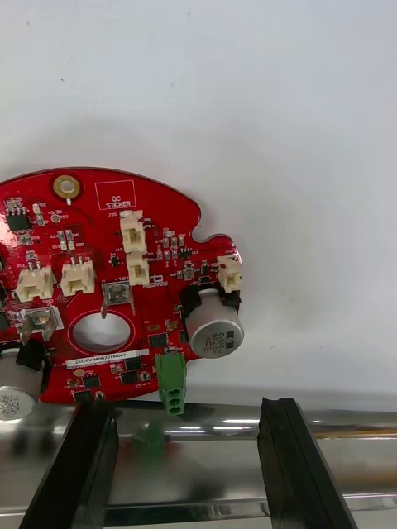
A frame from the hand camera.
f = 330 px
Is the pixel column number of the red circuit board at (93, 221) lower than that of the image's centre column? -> yes
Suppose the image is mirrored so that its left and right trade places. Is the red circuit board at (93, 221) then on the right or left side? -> right
